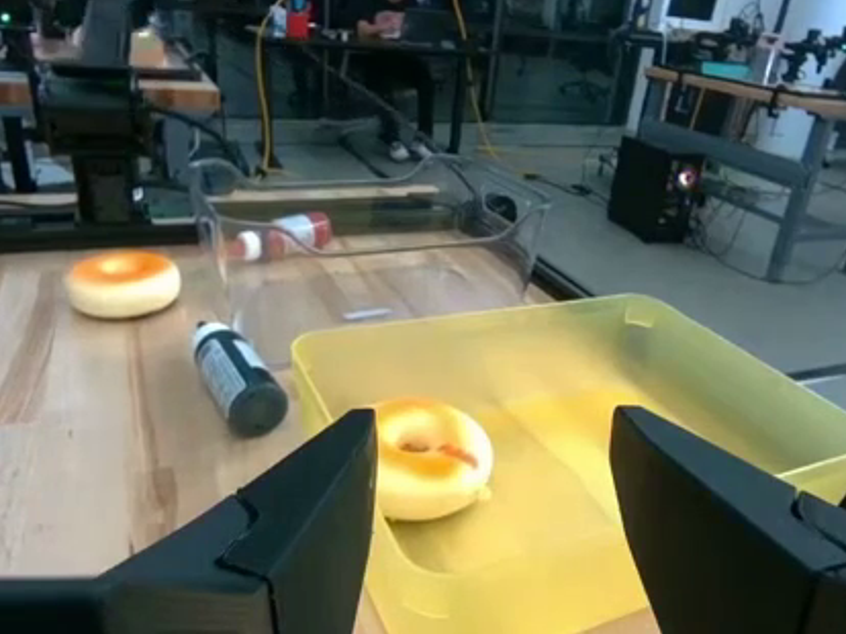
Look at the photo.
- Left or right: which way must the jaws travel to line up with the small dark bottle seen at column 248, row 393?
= left
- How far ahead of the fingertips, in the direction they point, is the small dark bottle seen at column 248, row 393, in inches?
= 9
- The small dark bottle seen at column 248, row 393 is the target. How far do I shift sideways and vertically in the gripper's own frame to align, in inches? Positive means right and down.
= (-5, 4)
